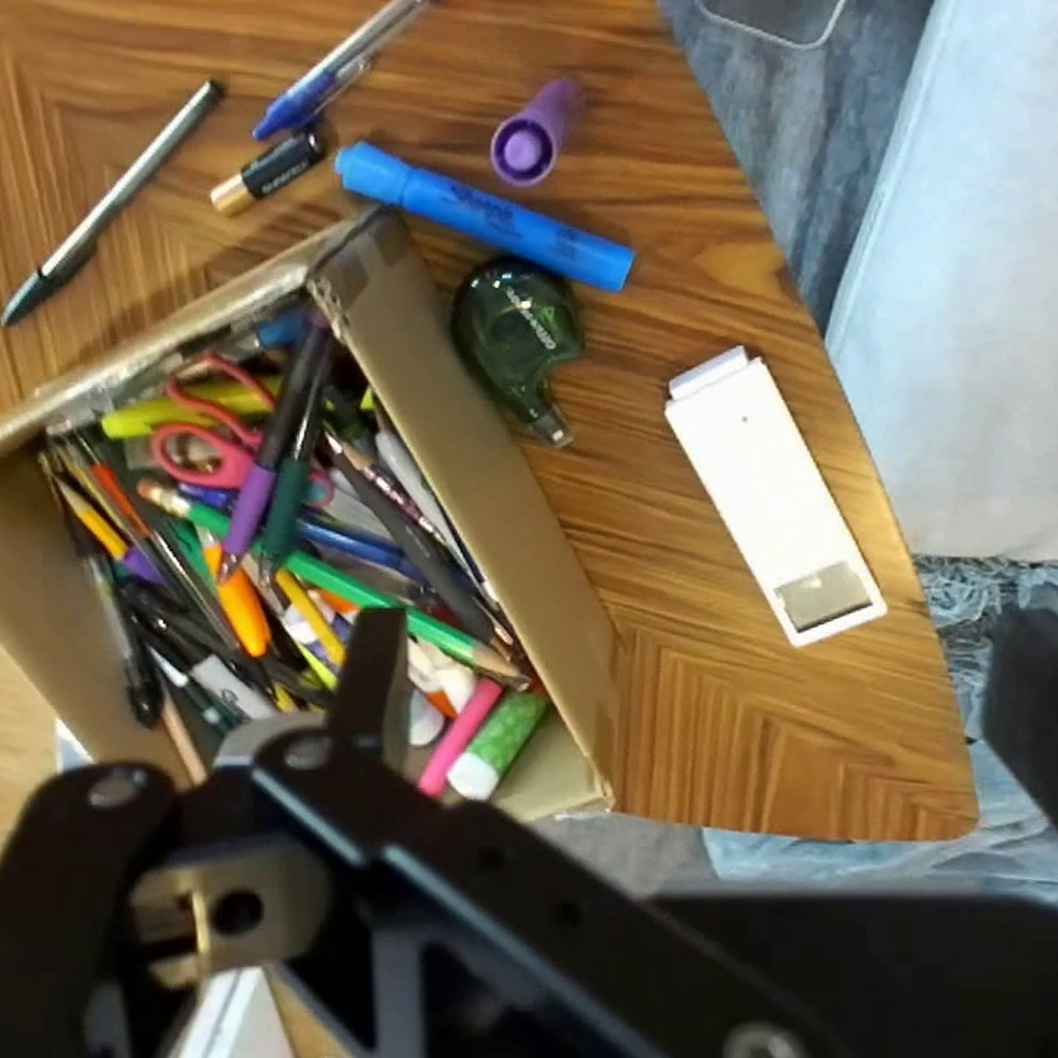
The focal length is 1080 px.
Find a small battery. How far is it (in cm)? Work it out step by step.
Location: (296, 152)
Edges: (217, 209), (322, 136)
Span in the image = √((322 − 217)² + (209 − 136)²) = 128 px
Actual span ≈ 5.2 cm
Distance from the camera = focal length × actual span / span in the image = 1080 × 5.2 / 128 = 43.9 cm
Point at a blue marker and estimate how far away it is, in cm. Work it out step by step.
Location: (381, 178)
Edges: (336, 158), (626, 274)
Span in the image = √((626 − 336)² + (274 − 158)²) = 312 px
Actual span ≈ 11.8 cm
Distance from the camera = focal length × actual span / span in the image = 1080 × 11.8 / 312 = 40.8 cm
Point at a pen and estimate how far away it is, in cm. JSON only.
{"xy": [68, 259], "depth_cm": 45.2}
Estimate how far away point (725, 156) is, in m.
0.406
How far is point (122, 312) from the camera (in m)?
0.465
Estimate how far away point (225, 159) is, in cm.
43.1
